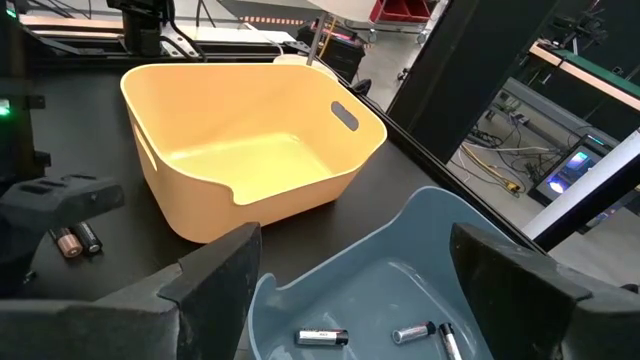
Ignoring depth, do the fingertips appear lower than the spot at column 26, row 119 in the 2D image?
Yes.

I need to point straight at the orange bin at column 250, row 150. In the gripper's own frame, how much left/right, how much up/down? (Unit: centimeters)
It's 12.3 cm left and 7.5 cm down in the gripper's frame.

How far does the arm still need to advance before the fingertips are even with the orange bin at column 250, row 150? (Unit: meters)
That'd be 0.389 m.

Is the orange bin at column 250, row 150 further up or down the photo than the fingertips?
In the photo, the orange bin at column 250, row 150 appears further up.

